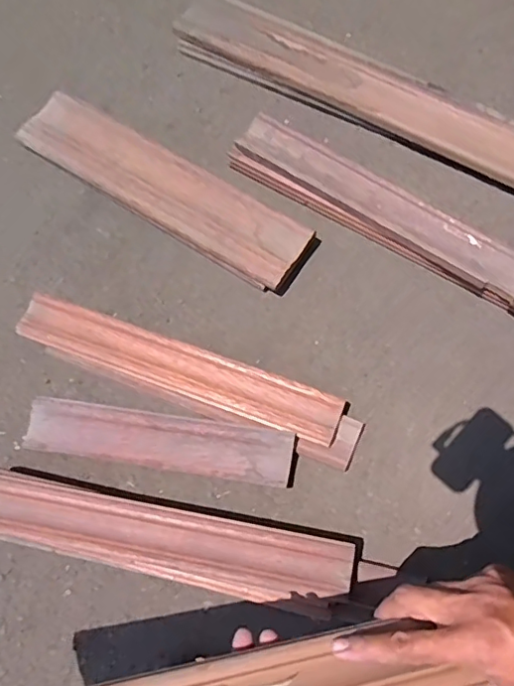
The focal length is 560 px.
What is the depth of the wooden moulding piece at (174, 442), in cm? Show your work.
Edges: (29, 421), (293, 460)
True span ≈ 30.4 cm
Span in pixels = √((293 − 29)² + (460 − 421)²) = 267 px
Depth = focal length × true span / span in pixels = 560 × 30.4 / 267 = 63.8 cm
